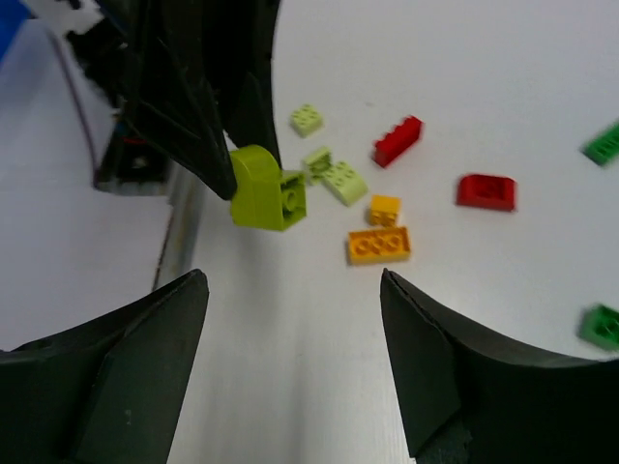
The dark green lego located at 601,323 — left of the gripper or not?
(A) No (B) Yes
A
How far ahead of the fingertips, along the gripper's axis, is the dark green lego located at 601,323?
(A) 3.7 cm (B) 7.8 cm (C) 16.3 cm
B
